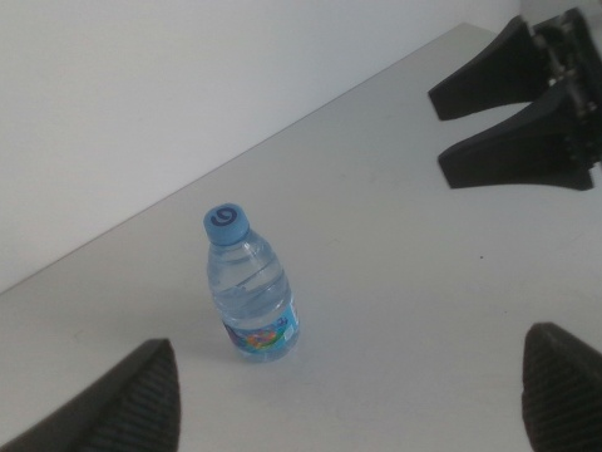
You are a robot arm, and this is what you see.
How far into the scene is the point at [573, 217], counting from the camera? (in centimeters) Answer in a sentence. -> The depth is 57.5 centimetres.
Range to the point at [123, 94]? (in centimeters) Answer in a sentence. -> Its depth is about 62.2 centimetres.
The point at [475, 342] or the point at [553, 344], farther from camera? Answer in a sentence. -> The point at [475, 342] is further.
